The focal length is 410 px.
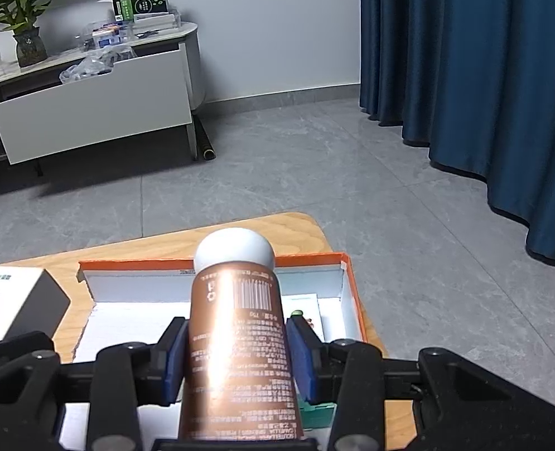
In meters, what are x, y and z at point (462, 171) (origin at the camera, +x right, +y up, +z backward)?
(0.608, 0.175, -1.257)

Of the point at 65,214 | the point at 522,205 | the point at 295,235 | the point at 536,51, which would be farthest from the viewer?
the point at 65,214

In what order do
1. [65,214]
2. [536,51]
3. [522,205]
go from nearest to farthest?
[536,51], [522,205], [65,214]

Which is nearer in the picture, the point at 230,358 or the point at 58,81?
the point at 230,358

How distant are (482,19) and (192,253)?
3.356 feet

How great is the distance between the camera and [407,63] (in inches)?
50.67

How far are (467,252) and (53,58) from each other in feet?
4.485

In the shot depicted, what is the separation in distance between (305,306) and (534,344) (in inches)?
26.93

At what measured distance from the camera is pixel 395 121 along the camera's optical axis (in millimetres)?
1539

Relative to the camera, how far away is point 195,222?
1.098 meters

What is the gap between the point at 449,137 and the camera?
118.9 centimetres

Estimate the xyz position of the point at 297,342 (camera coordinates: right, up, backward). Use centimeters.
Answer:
(0.6, -3.5, -12.0)

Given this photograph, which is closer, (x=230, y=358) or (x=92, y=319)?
(x=230, y=358)

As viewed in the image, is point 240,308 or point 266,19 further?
point 266,19

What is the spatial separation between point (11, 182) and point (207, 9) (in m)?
1.011

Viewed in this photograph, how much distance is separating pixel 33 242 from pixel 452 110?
4.278 feet

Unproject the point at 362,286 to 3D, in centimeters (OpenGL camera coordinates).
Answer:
(18.6, -13.2, -88.0)

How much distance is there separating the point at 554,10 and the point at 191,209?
108.5 cm

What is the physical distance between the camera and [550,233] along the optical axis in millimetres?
845

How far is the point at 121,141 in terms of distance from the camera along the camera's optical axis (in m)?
1.553

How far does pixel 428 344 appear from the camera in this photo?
2.434ft

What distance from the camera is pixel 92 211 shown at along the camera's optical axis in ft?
3.837

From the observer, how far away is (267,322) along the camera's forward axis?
12.6 cm
